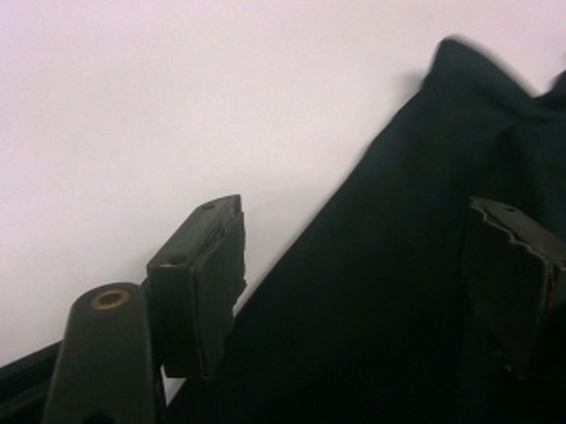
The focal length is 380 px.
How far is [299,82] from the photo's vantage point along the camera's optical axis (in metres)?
0.17

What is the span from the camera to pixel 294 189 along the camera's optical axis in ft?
0.46

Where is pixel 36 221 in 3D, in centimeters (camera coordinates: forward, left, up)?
(12.4, 7.5, -0.3)

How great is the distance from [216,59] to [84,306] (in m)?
0.14

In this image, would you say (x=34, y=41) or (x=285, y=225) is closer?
(x=285, y=225)

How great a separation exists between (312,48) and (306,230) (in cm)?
10.4

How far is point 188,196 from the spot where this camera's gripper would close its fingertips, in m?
0.06

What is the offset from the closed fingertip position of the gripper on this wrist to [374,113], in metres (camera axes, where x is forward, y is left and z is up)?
(0.056, -0.020, 0.050)

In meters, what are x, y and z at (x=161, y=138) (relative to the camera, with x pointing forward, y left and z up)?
(0.148, 0.045, 0.027)

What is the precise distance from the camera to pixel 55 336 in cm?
10.6

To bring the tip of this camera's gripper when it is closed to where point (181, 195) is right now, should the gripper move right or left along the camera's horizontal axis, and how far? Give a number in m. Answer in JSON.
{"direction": "left", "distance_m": 0.055}

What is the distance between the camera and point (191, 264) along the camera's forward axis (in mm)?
72

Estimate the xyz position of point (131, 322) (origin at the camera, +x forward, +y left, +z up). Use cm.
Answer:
(6.4, 2.4, -1.8)

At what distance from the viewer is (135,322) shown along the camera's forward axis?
0.06 metres

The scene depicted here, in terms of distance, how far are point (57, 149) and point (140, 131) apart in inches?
1.10

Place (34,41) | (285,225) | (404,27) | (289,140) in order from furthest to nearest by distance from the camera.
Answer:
1. (404,27)
2. (34,41)
3. (289,140)
4. (285,225)

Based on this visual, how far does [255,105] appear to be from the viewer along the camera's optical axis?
163mm

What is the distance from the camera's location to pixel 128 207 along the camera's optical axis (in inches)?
5.11

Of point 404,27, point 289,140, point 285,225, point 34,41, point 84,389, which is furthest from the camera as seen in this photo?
point 404,27

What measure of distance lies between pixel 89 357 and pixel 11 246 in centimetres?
8.1

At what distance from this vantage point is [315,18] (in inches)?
8.10

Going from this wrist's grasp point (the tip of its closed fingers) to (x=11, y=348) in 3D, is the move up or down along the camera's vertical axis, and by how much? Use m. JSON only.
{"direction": "down", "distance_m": 0.028}

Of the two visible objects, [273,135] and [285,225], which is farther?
[273,135]

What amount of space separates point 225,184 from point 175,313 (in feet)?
0.24

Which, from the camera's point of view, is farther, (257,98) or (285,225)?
(257,98)

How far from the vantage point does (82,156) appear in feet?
0.46

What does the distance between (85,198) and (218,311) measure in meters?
0.07
